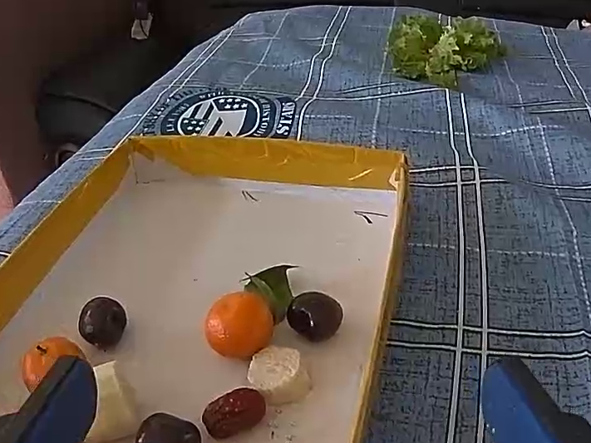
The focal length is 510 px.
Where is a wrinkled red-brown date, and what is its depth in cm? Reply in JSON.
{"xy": [234, 413], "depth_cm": 22.4}
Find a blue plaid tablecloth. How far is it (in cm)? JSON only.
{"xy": [583, 241], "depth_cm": 31.3}
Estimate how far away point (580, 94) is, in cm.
49.8
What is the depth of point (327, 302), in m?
0.271
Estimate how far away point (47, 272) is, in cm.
32.4
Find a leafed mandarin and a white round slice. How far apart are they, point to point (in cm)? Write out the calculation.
Leafed mandarin: at (239, 321), depth: about 25.7 cm
White round slice: at (279, 373), depth: about 24.0 cm
Offset in the image plane: about 3.0 cm
Depth offset = 25.7 - 24.0 = 1.7 cm
Total distance = sqrt(offset in the image plane^2 + depth offset^2) = sqrt(3.0^2 + 1.7^2) = 3.4 cm
